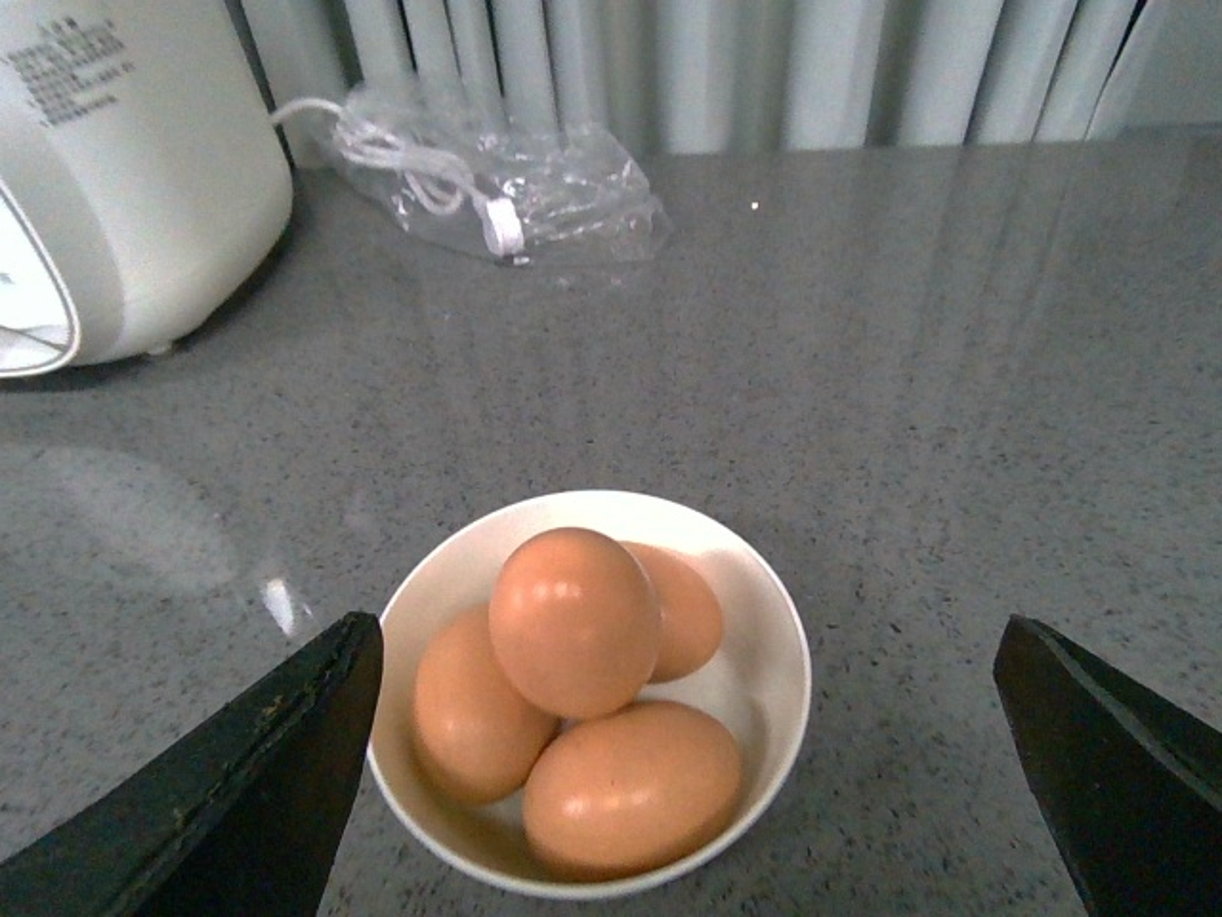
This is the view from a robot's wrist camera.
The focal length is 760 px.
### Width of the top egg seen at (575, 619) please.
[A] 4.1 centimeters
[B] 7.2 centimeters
A

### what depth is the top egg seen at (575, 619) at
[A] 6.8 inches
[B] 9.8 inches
A

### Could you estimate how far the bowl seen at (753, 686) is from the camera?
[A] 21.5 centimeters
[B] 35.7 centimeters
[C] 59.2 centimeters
A

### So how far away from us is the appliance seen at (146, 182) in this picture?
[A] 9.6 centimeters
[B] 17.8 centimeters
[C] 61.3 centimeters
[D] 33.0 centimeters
D

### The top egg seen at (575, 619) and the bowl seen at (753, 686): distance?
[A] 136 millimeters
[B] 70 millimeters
B

